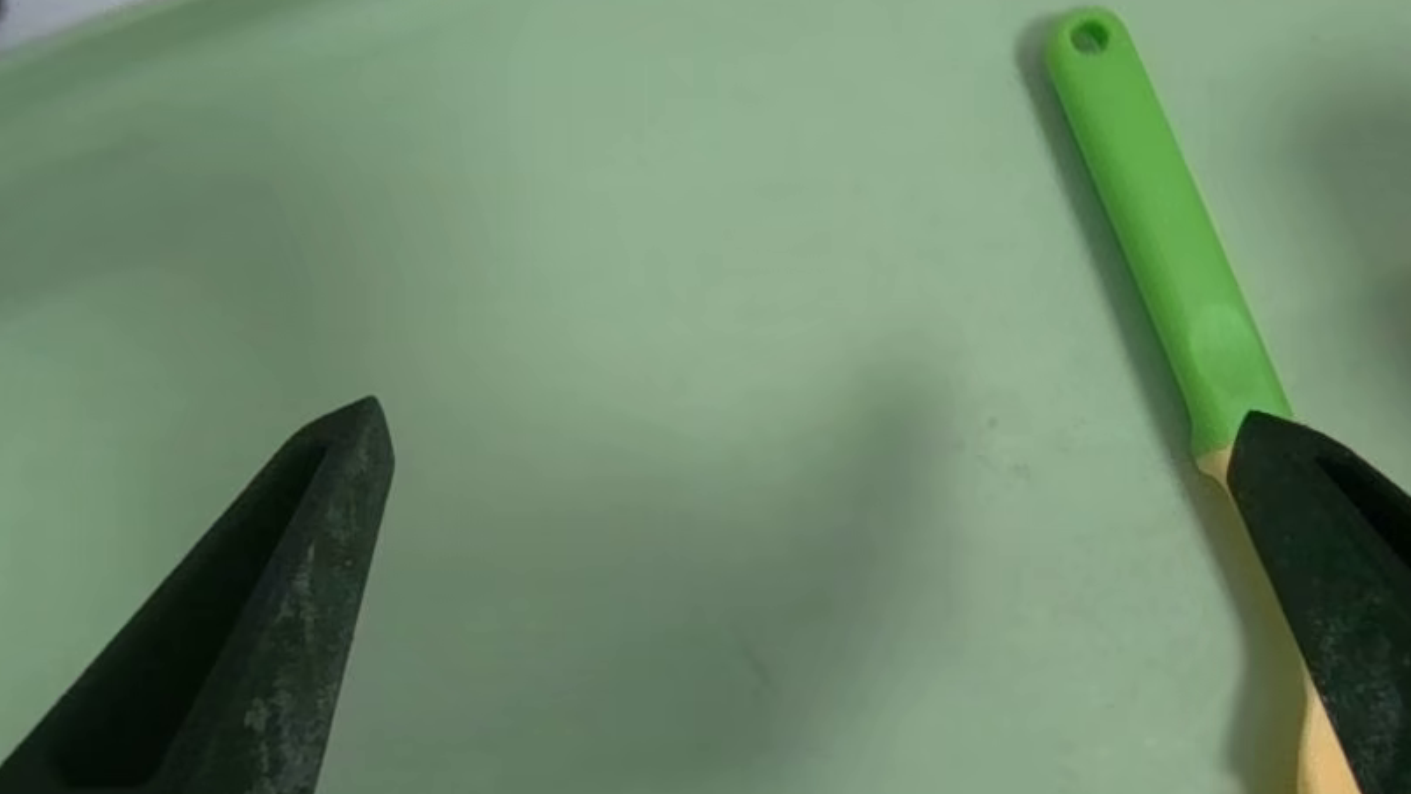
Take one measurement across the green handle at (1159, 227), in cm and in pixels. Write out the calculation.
Physical size ~ 1.4 cm
Edge pixels: (1120, 242), (1204, 210)
Size in the image = sqrt((1204 - 1120)**2 + (242 - 210)**2) = 90 px
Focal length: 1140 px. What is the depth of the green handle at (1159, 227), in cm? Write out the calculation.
Distance = focal length * physical size / size in the image = 1140 * 1.4 / 90 = 17.7 cm
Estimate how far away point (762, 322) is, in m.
0.199
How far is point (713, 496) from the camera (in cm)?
19.8
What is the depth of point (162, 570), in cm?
20.5
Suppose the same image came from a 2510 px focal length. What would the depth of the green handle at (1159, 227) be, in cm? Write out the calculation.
Distance = focal length * physical size / size in the image = 2510 * 1.4 / 90 = 39.0 cm
